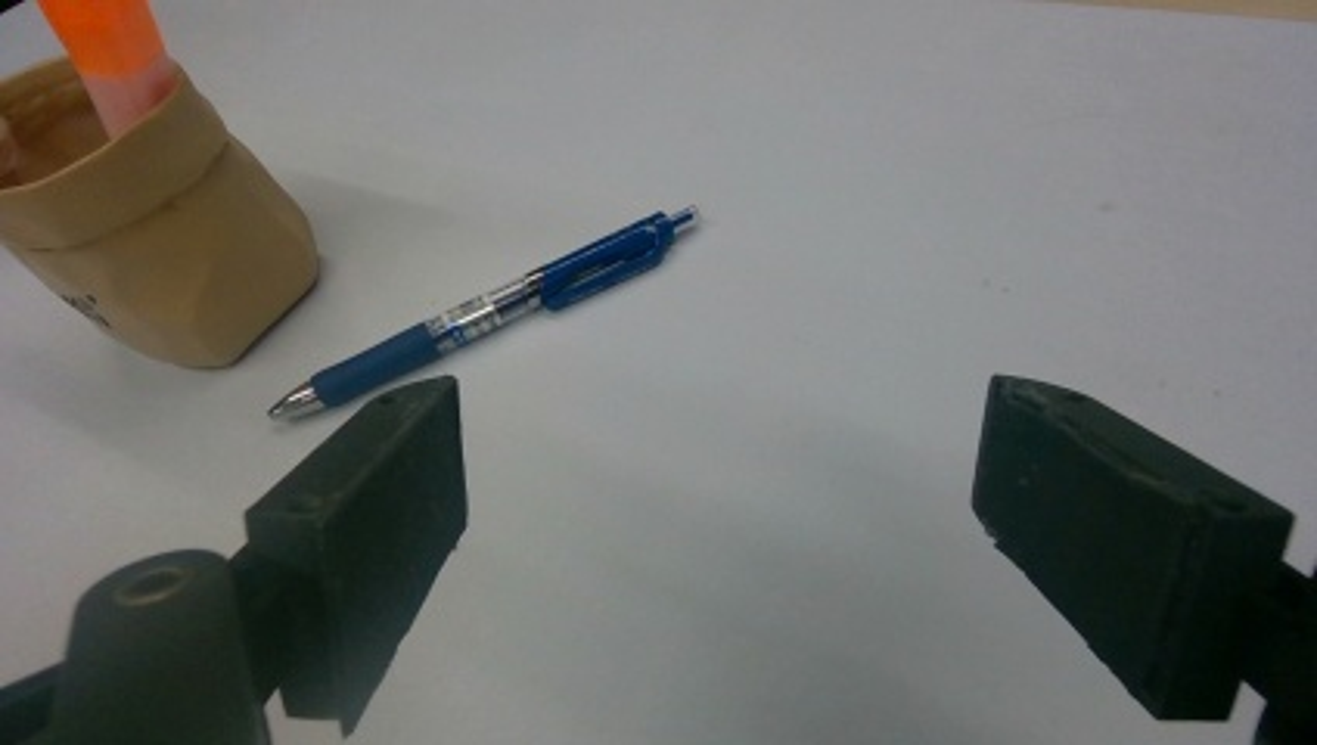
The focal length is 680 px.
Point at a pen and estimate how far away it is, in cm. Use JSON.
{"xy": [622, 256], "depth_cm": 22.0}
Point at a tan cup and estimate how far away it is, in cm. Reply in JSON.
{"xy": [153, 225], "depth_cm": 18.6}
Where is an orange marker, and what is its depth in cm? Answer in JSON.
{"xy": [107, 32], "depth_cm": 16.4}
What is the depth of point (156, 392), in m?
0.23
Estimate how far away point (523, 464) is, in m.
0.19
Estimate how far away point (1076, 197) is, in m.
0.21
